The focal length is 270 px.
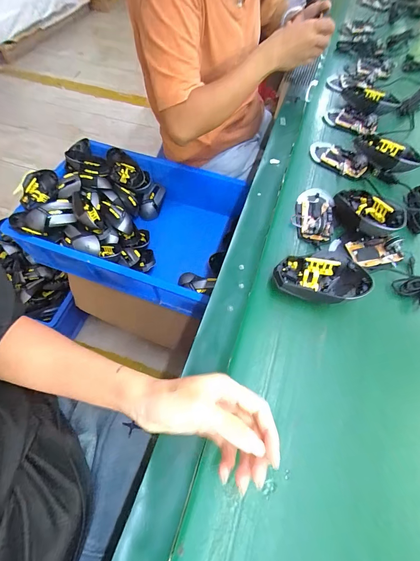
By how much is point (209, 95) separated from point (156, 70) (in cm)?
10.5

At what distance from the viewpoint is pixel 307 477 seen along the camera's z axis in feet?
0.948

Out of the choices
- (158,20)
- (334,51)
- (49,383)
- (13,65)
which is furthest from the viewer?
(13,65)

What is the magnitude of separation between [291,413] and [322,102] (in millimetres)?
633

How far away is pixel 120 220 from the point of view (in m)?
0.752

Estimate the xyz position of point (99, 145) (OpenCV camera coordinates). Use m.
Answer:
(-0.325, -0.398, 0.809)

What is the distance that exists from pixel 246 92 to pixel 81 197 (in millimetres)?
461

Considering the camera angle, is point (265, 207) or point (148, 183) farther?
point (148, 183)

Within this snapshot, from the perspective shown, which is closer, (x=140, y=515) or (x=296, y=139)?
(x=140, y=515)

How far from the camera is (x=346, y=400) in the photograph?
1.072 feet

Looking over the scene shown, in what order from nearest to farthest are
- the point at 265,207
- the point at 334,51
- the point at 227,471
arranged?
the point at 227,471 < the point at 265,207 < the point at 334,51

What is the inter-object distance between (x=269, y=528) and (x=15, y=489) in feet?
0.846

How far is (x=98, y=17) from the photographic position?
6.475 ft

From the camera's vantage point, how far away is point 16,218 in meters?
0.672

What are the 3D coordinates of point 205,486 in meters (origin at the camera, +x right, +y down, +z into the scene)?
(-0.005, 0.209, 0.278)

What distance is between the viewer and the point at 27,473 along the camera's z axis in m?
0.291

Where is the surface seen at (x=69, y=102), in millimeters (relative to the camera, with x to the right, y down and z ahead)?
(-909, -1145, 1768)

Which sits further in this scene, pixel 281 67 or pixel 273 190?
pixel 281 67

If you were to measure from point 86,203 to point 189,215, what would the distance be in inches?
12.29

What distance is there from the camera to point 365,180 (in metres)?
0.493

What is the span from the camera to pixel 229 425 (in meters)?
0.242

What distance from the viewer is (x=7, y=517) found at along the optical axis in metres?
0.263

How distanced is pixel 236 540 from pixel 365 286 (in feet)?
1.013
